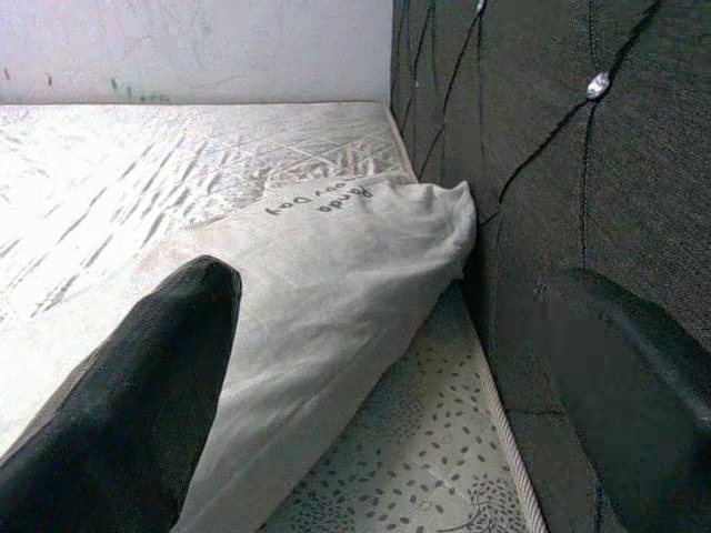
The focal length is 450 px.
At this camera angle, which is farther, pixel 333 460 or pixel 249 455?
pixel 333 460

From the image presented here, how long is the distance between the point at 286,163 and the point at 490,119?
594 mm

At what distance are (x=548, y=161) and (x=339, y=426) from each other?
0.29 metres

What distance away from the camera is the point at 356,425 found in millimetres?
467

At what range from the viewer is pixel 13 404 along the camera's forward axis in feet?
1.10

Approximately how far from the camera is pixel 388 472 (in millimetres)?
429

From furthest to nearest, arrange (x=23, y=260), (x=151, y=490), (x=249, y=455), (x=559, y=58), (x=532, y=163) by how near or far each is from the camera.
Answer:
(x=23, y=260) → (x=532, y=163) → (x=559, y=58) → (x=249, y=455) → (x=151, y=490)

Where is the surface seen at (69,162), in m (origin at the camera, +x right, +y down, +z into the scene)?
(-0.654, -0.227, 1.015)

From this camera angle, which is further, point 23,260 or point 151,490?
point 23,260

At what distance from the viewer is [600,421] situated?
7.9cm

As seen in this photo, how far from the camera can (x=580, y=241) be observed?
0.33 meters

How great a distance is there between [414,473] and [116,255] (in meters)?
0.58

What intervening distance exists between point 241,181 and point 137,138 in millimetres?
404

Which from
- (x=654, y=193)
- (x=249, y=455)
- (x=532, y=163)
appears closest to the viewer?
(x=654, y=193)

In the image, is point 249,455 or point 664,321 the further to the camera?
point 249,455

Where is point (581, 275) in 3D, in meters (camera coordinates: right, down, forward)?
(0.045, 0.003, 0.091)

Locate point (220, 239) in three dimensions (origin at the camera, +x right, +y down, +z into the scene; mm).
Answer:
(-144, -24, 472)

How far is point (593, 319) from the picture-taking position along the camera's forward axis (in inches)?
3.14

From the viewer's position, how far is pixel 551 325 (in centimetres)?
9.5

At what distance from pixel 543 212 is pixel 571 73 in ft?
0.37

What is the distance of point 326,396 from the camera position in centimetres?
37.8

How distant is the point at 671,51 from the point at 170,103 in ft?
4.61

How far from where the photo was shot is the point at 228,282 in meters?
0.09
